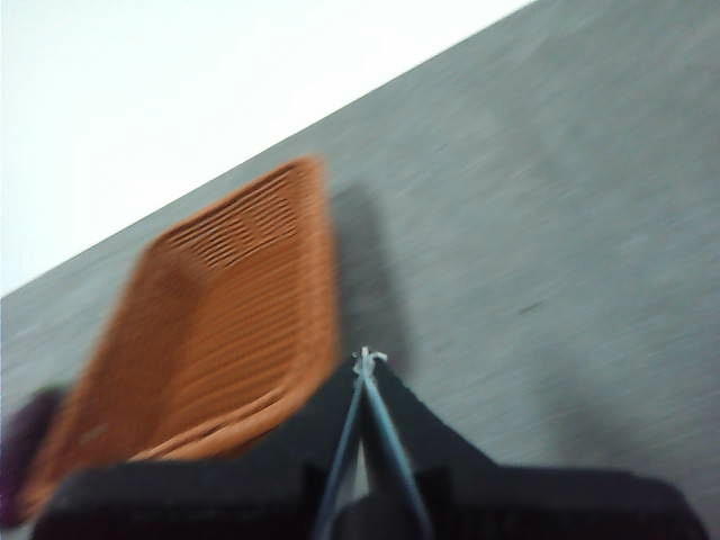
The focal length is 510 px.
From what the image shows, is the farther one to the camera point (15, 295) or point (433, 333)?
point (15, 295)

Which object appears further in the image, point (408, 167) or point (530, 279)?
point (408, 167)

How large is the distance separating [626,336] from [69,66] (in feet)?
2.347

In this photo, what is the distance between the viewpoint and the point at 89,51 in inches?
25.40

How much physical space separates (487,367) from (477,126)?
0.922 feet

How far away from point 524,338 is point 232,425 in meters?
0.153

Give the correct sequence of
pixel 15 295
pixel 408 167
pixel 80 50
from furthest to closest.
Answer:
pixel 15 295, pixel 80 50, pixel 408 167

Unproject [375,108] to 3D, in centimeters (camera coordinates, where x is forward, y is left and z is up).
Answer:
(64.6, -0.8, 20.4)

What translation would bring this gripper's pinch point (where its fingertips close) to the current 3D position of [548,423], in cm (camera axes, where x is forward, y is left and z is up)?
(9.4, -8.0, -4.4)

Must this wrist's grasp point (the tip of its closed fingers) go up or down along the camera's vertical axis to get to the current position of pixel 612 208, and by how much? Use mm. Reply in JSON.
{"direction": "up", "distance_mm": 62}

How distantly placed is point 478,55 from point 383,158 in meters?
0.204

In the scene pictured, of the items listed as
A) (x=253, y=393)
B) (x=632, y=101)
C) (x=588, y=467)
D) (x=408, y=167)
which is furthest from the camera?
(x=408, y=167)

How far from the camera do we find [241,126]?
718 millimetres

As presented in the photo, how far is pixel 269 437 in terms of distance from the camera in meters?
0.088

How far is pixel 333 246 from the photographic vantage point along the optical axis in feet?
1.419

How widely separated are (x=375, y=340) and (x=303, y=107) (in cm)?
48.4

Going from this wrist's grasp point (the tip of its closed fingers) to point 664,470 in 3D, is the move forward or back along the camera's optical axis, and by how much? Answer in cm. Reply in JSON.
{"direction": "forward", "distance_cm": 5.9}

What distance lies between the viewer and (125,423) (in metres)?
0.326

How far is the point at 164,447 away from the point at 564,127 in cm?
35.5

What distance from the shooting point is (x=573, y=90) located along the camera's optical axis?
439mm

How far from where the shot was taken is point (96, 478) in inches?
2.18

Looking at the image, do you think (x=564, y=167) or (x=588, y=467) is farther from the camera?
(x=564, y=167)

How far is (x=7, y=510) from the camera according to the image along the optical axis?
346mm

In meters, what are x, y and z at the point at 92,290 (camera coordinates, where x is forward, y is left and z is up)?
(0.642, 0.348, -0.028)

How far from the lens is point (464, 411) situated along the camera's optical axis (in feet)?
0.830

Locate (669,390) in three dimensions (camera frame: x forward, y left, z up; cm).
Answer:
(21.3, -12.6, -5.1)

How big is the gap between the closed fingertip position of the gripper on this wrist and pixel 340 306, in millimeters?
230
